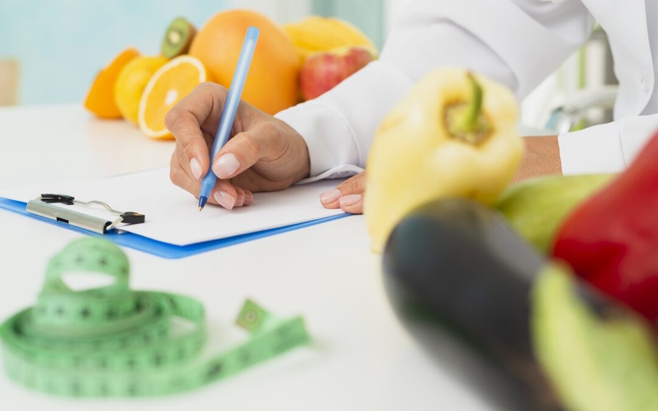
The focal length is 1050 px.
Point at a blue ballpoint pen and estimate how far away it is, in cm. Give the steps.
Location: (229, 110)
Edge pixels: (198, 210), (254, 27)
Span in pixels = sqrt((254 - 198)^2 + (210 - 27)^2) = 191 px
Real span: about 14.3 cm
Depth = focal length * real span / span in pixels = 1050 * 14.3 / 191 = 78.6 cm
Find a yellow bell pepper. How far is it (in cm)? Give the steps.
Location: (442, 147)
Edge pixels: (365, 213), (509, 89)
Span in pixels = sqrt((509 - 365)^2 + (213 - 89)^2) = 190 px
Real span: about 9.4 cm
Depth = focal length * real span / span in pixels = 1050 * 9.4 / 190 = 51.9 cm
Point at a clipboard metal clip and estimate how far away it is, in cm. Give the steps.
Location: (80, 218)
Edge pixels: (28, 203), (142, 221)
Span in pixels = sqrt((142 - 28)^2 + (221 - 203)^2) = 115 px
Real span: about 7.9 cm
Depth = focal length * real span / span in pixels = 1050 * 7.9 / 115 = 72.1 cm
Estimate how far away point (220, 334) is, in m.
0.536
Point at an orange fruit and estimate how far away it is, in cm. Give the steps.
Location: (264, 61)
Edge pixels: (206, 23), (297, 95)
Span in pixels = sqrt((297 - 206)^2 + (95 - 23)^2) = 116 px
Real span: about 12.0 cm
Depth = focal length * real span / span in pixels = 1050 * 12.0 / 116 = 108.6 cm
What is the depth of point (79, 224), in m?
0.702
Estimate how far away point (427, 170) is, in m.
0.515
